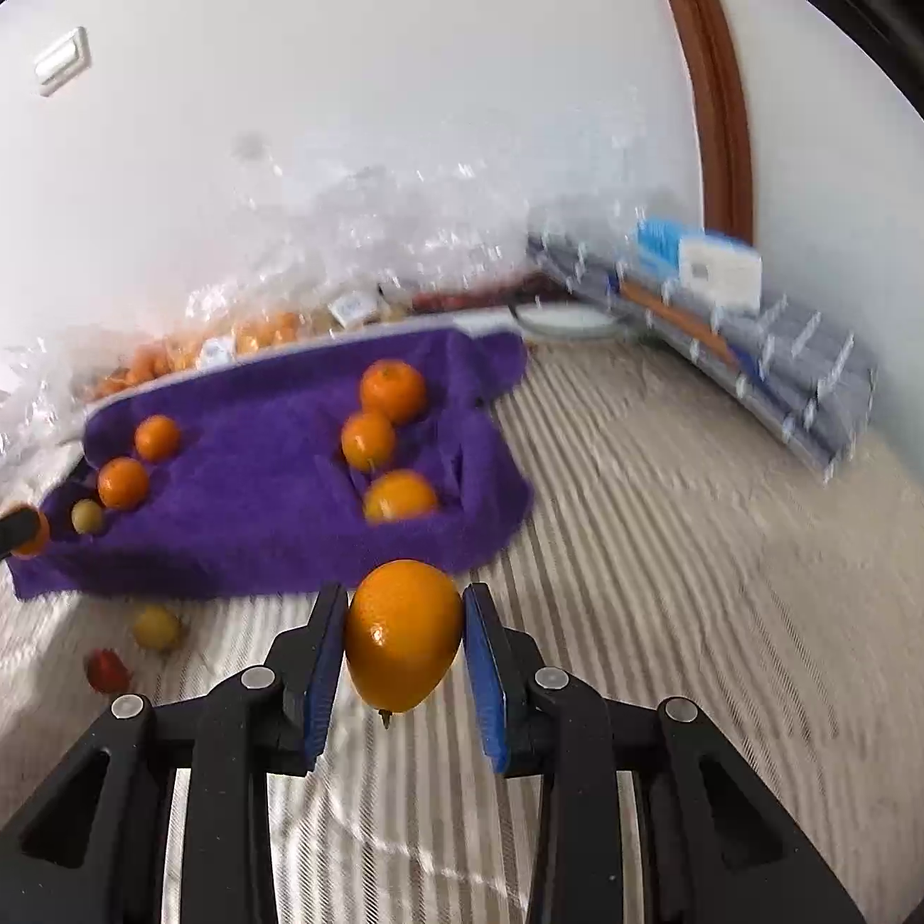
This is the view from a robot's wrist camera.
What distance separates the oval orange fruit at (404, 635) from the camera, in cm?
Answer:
10.1
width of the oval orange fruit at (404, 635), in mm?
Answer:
29
